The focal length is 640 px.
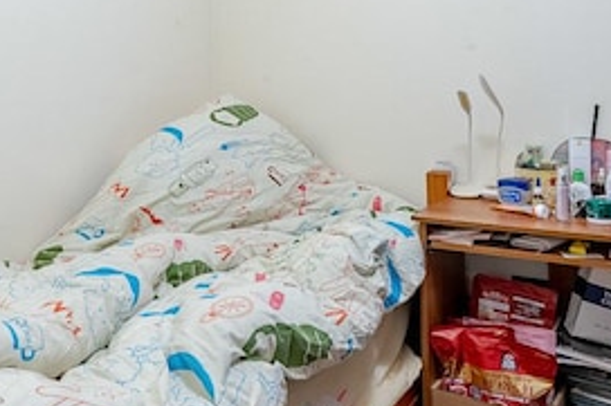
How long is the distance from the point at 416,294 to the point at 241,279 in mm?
767

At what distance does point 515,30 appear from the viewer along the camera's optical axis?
7.04 feet

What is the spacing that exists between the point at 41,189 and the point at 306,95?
42.6 inches

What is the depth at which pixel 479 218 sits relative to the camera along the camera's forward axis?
73.5 inches

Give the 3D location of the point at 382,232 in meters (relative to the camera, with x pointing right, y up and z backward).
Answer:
(0.21, -0.07, -1.83)

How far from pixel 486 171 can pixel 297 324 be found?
3.77ft

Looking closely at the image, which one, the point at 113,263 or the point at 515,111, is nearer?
the point at 113,263

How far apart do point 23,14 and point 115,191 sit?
24.4 inches

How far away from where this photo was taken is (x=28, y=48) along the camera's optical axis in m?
1.85

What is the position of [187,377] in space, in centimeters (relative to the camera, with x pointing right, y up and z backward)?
(-21, -29, -111)

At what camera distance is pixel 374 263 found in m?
1.74

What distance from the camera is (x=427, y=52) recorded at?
2283 millimetres

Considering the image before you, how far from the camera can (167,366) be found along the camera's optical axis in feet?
3.65

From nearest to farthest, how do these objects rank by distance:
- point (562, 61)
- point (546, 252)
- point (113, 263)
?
point (113, 263) < point (546, 252) < point (562, 61)

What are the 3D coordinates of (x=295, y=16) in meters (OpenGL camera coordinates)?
(-0.05, 0.75, -2.49)

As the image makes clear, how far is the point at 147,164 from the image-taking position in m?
2.04

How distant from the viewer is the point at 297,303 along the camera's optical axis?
4.64 feet

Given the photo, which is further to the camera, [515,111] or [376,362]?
[515,111]

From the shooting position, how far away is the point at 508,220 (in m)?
1.84

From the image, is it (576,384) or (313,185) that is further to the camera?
(313,185)

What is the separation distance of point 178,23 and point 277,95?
1.63 feet

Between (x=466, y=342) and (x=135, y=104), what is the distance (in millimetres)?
1374

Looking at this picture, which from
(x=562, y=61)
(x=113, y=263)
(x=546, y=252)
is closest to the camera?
(x=113, y=263)
